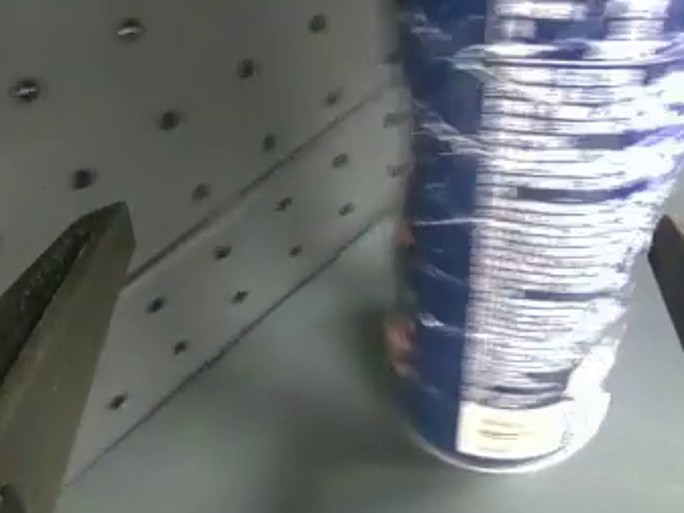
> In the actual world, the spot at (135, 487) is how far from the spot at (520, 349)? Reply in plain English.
Between the spot at (135, 487) and the spot at (520, 349), the distance is 12.7 centimetres.
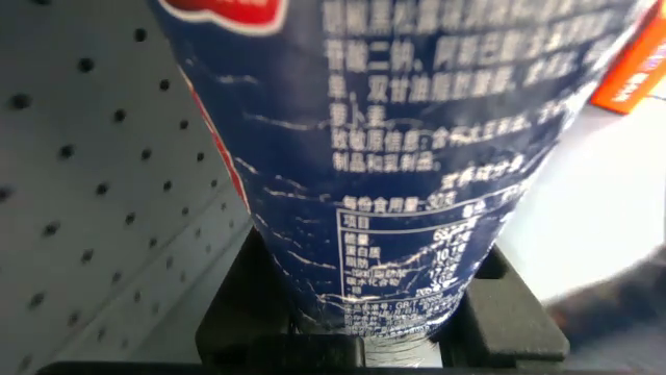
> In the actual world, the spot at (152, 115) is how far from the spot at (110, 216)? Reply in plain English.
Between the spot at (152, 115) and the spot at (110, 216), the distance is 5.2 centimetres.
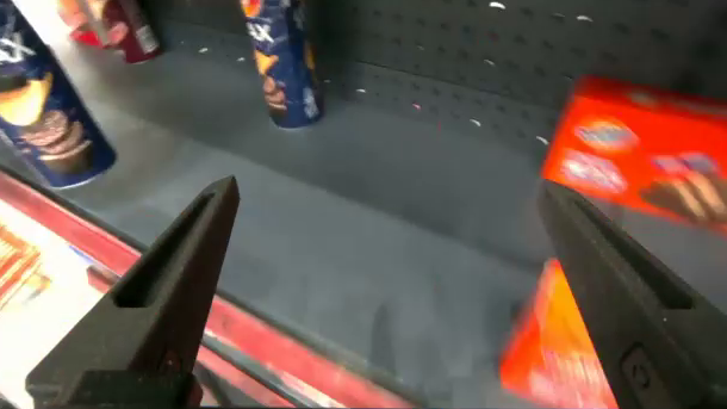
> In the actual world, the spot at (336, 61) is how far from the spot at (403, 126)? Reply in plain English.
Between the spot at (336, 61) and the spot at (403, 126), the distance is 13.3 centimetres.
